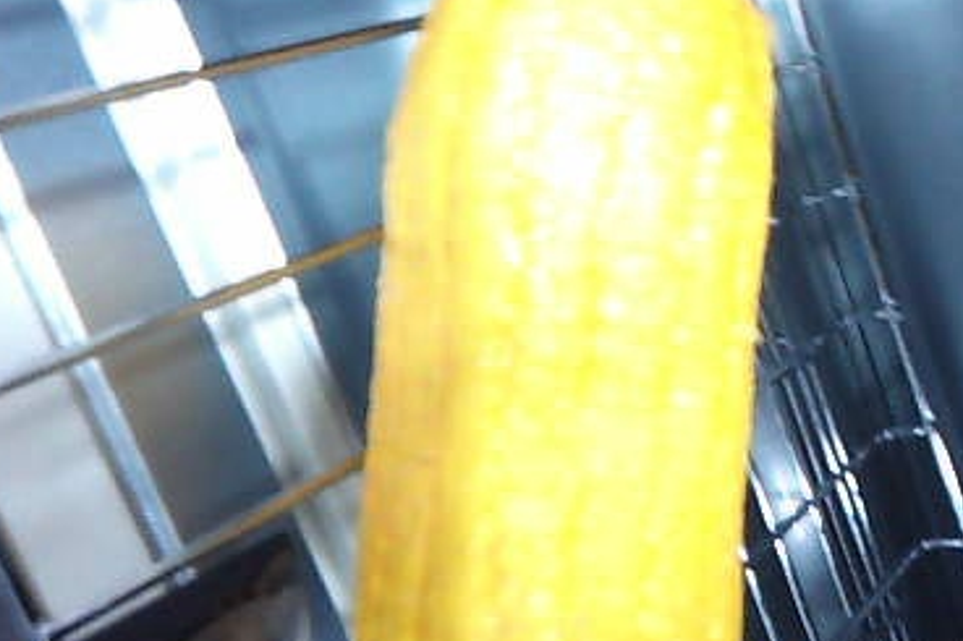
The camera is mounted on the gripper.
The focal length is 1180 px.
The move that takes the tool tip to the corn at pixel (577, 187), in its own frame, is 0 inches left, 2 inches up and 0 inches back.
